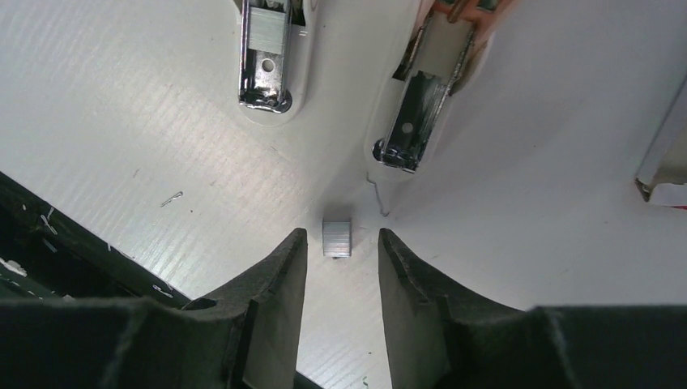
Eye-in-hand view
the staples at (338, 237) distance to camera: 157mm
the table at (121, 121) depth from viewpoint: 143mm
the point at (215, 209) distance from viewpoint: 156mm
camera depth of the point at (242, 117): 141mm
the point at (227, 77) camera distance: 135mm
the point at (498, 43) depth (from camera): 128mm
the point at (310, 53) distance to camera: 129mm
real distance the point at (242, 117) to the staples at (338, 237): 65mm
